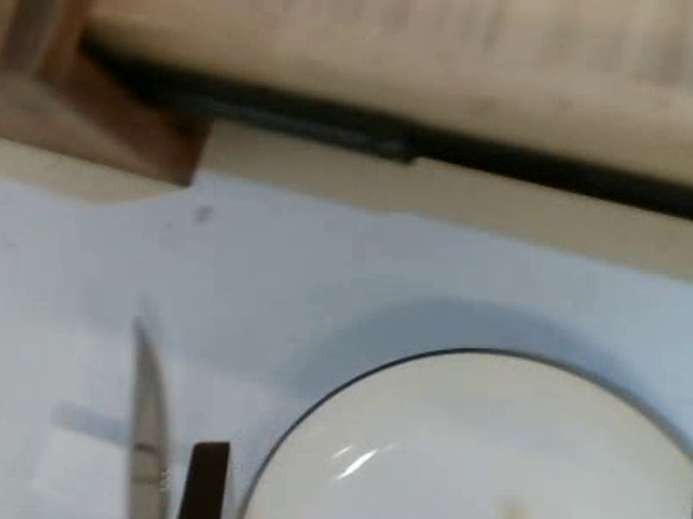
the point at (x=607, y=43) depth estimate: 0.403 m
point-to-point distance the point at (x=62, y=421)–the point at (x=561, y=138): 0.243 m
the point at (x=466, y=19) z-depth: 0.416 m
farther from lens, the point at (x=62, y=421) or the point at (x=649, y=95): the point at (x=62, y=421)
